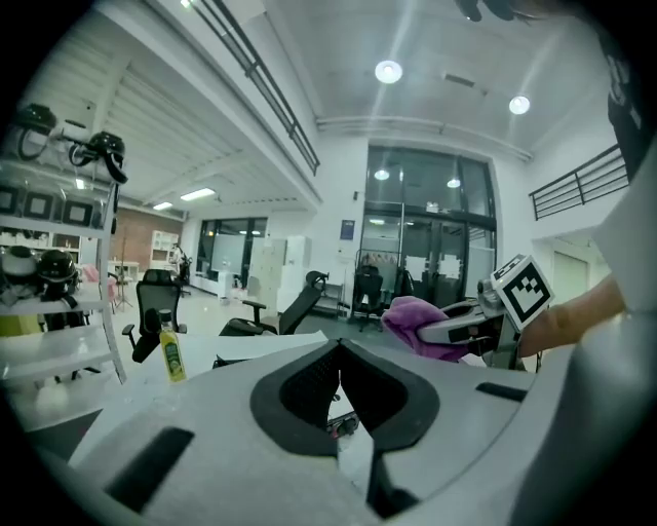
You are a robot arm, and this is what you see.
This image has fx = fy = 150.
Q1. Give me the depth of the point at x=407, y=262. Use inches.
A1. Somewhere near 131.2 in.

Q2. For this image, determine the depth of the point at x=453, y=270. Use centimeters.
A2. It's 312.7 cm away.

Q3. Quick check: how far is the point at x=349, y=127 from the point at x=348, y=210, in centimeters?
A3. They're about 225.9 cm apart.

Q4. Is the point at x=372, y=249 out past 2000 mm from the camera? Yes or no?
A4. Yes.

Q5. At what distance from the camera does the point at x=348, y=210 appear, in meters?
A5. Depth: 3.409 m.

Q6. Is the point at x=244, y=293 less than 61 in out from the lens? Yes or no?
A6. No.

